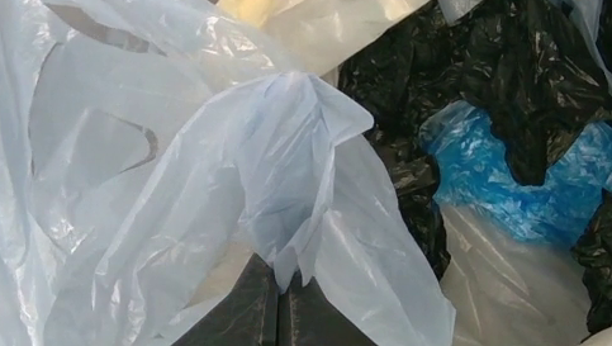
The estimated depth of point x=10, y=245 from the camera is 0.163m.
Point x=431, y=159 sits 0.275m from the camera.
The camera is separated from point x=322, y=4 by 0.228m.
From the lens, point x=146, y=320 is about 0.153m away.
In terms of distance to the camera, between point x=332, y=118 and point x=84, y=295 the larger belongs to point x=84, y=295.
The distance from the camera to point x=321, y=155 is 0.132m.
